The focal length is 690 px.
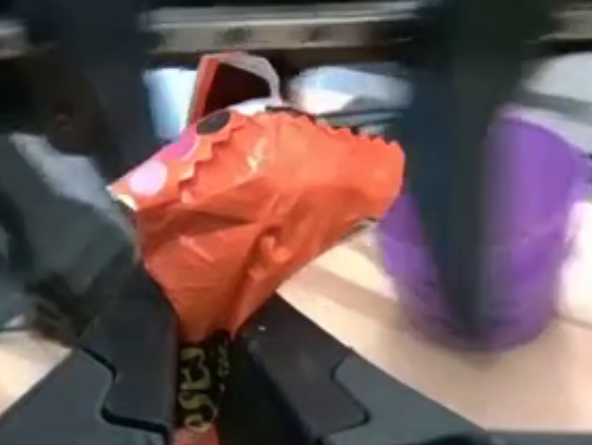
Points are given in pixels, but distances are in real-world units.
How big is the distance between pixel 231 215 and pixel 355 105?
0.699m

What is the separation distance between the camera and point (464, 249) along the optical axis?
141 mm

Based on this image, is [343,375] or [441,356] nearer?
[343,375]

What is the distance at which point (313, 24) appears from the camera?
0.549 ft

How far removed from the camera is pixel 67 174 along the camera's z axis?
0.484 metres

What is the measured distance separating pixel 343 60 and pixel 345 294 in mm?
436

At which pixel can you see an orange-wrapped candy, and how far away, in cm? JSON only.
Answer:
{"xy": [257, 219], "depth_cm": 8.1}

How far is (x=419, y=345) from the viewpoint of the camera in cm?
55.0

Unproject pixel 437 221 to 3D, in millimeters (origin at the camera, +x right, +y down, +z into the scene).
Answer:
(28, 0, 152)

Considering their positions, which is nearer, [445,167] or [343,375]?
[343,375]

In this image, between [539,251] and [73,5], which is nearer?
[73,5]

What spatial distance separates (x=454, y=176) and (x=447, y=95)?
0.018 meters

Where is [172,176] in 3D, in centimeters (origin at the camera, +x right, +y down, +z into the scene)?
(-1.4, -0.5, 8.0)

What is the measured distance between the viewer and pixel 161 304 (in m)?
0.086

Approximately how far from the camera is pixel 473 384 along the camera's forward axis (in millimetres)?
518

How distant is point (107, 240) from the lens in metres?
0.487

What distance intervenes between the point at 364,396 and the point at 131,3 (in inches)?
3.96

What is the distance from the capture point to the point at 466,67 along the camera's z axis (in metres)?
0.153
